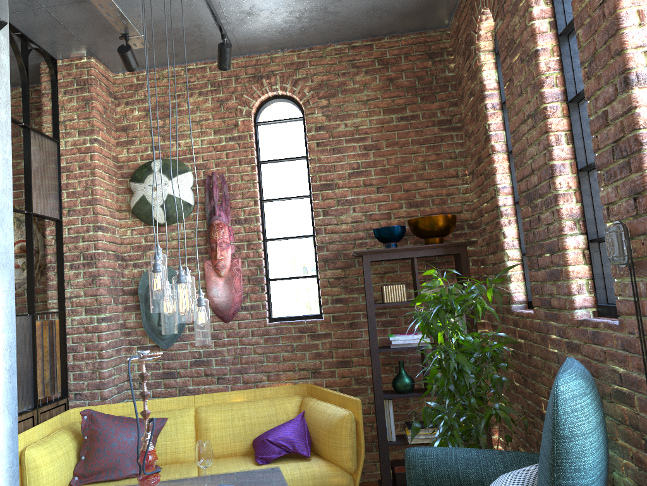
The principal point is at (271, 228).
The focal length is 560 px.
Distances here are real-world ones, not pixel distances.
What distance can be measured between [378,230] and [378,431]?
1.32 metres

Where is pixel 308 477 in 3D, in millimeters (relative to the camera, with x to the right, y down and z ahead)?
(222, 1454, 3259)

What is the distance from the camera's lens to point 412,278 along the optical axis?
12.8ft

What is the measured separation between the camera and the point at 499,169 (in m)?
3.39

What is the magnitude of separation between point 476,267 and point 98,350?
2.76 meters

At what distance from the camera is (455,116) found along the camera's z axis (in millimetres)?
4144

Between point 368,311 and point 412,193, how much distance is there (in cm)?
98

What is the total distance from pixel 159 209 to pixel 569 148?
2.82 metres

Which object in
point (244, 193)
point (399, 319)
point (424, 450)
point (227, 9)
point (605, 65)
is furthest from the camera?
point (244, 193)

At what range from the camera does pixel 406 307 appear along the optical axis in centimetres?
403

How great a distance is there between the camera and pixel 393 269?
13.4 feet

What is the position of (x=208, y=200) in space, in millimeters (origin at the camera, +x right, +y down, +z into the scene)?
(-478, -211, 4257)

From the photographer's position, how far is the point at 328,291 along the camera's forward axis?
4123 millimetres

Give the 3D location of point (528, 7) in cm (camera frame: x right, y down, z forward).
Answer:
(118, -102, 256)

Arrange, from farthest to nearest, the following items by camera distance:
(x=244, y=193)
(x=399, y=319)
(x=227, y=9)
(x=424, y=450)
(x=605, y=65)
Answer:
(x=244, y=193), (x=399, y=319), (x=227, y=9), (x=424, y=450), (x=605, y=65)

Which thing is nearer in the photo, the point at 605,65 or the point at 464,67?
the point at 605,65

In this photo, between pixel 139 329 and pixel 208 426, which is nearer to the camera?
pixel 208 426

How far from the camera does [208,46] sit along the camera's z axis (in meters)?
4.22

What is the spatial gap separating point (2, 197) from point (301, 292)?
2.21 meters

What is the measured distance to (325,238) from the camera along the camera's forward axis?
164 inches

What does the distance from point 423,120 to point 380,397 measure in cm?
203

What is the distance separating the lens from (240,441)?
12.2 feet

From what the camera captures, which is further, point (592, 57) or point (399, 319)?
point (399, 319)
